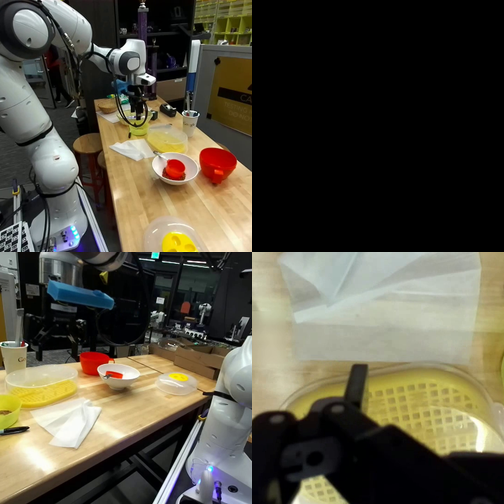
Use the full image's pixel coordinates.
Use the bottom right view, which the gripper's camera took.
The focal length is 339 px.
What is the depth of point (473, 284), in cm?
32.5
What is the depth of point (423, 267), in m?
0.317
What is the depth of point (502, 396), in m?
0.366
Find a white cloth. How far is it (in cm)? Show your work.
Position in the image: (389, 270)
Endpoints: (280, 265), (480, 271)
Size in the image = sqrt((480 - 280)^2 + (271 - 265)^2) = 200 px
Real size: about 18.7 cm
Distance = focal length * real size / size in the image = 339 * 18.7 / 200 = 31.7 cm
